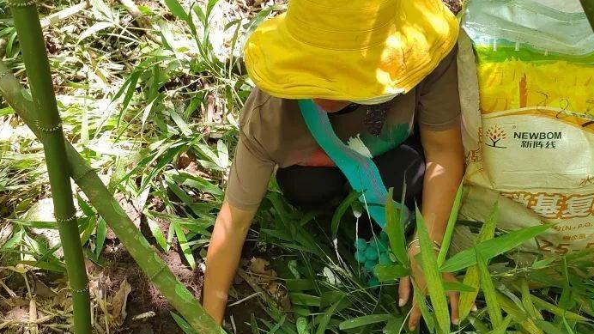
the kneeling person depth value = 1.64 meters
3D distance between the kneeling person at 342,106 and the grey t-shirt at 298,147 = 0.14 meters
